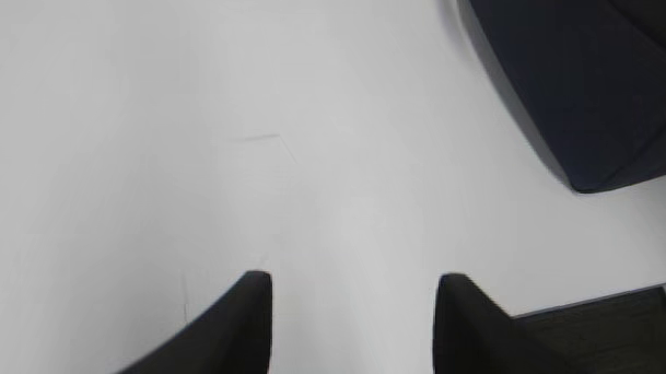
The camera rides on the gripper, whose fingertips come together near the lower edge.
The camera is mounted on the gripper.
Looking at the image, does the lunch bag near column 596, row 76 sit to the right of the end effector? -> yep
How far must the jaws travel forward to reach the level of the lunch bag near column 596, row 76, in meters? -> 0.239 meters
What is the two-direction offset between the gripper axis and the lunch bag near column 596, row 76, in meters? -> 0.147 meters to the right, 0.027 meters up
